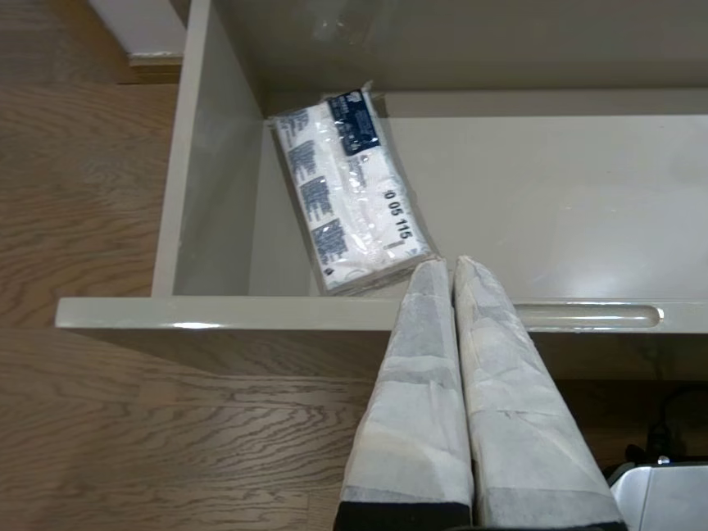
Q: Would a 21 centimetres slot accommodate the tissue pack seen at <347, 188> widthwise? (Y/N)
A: Y
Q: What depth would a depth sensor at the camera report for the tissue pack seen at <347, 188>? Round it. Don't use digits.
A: fifty-one centimetres
